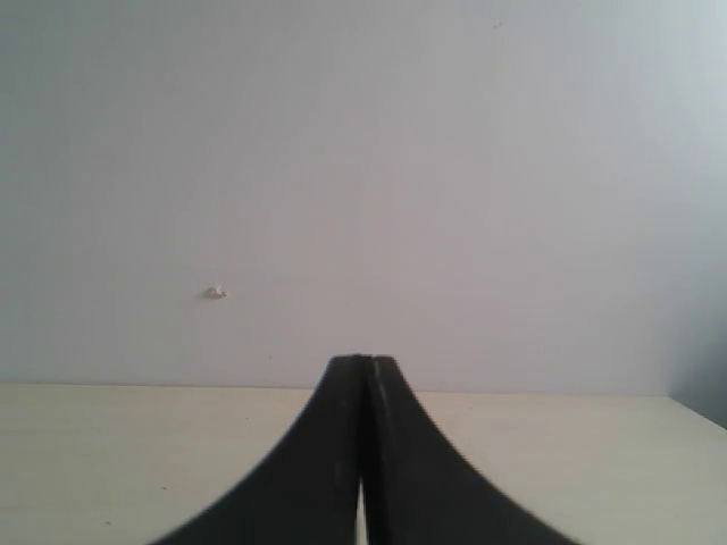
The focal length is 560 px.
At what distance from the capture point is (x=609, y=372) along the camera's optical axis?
820 mm

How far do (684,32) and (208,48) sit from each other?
1.856 ft

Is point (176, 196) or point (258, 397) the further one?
point (258, 397)

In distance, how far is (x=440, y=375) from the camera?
765mm

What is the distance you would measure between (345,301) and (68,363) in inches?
13.08

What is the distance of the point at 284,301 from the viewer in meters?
0.69

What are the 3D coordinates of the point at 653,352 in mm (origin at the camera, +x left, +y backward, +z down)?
(-427, -825, 154)

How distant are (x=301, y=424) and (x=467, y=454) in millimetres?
563

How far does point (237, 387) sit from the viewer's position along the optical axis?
0.72 m

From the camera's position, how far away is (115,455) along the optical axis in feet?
1.78

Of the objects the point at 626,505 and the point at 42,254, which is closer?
the point at 626,505

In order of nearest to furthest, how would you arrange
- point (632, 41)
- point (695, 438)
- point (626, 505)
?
point (626, 505) → point (632, 41) → point (695, 438)

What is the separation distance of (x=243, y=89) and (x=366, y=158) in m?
0.16

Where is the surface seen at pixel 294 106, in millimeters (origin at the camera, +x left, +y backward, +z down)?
(74, -624, -157)

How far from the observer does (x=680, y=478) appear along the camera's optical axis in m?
0.64

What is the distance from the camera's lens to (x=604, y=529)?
1.694ft

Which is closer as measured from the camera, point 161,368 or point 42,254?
point 42,254

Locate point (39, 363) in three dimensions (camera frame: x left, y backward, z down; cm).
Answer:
(37.2, -65.2, 13.5)

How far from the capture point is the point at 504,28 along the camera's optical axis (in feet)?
2.12

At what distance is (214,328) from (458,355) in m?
0.33

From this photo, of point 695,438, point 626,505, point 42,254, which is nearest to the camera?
point 626,505

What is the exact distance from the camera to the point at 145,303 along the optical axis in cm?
65.6

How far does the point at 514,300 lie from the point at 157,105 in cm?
50.2
